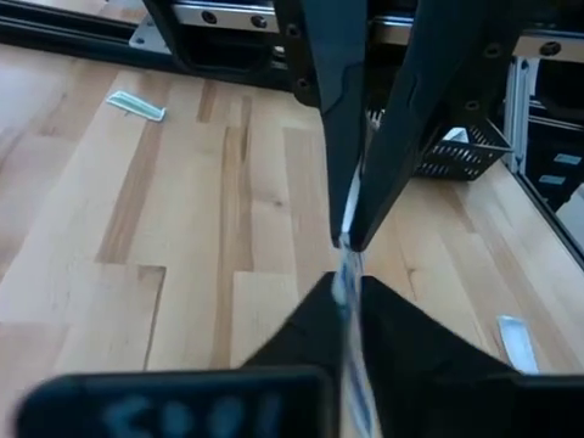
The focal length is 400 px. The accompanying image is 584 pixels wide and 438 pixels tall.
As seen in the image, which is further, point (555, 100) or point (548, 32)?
point (555, 100)

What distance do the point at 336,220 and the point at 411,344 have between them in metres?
0.046

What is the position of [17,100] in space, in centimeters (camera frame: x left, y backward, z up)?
(23.9, -36.0, 10.4)

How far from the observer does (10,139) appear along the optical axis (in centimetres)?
32.3

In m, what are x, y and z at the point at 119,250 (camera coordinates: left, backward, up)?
(0.113, -0.267, -0.020)

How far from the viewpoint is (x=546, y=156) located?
0.561m

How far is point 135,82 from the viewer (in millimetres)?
422

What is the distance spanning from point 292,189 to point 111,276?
0.161 m

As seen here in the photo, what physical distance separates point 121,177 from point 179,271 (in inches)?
4.14

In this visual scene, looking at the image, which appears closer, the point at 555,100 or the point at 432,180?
the point at 555,100

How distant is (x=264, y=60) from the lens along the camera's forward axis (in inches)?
6.92

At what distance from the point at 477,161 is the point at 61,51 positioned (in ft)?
1.468

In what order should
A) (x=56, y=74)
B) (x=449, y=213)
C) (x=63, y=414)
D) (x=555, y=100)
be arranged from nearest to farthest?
(x=63, y=414)
(x=555, y=100)
(x=449, y=213)
(x=56, y=74)

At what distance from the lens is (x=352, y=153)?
109mm

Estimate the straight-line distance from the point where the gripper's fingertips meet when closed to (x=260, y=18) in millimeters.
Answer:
104

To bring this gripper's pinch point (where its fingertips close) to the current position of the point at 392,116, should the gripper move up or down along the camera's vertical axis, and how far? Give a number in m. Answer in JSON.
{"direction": "up", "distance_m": 0.049}

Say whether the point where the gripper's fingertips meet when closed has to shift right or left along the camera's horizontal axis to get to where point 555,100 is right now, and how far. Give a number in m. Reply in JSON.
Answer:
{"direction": "right", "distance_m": 0.082}

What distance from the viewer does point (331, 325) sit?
0.074 metres

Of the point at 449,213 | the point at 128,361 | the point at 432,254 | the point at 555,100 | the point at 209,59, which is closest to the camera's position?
the point at 555,100

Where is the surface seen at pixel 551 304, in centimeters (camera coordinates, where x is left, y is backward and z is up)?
(-21.3, -30.5, -7.0)

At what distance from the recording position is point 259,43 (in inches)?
6.52

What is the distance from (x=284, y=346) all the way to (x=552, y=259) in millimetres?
373

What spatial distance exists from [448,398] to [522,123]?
1.654 ft

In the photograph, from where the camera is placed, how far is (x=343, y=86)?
114 millimetres

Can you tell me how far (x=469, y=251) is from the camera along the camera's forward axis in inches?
13.14

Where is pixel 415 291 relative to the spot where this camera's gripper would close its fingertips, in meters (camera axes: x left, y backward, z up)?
(-0.075, -0.181, -0.034)

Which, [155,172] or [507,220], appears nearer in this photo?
[155,172]
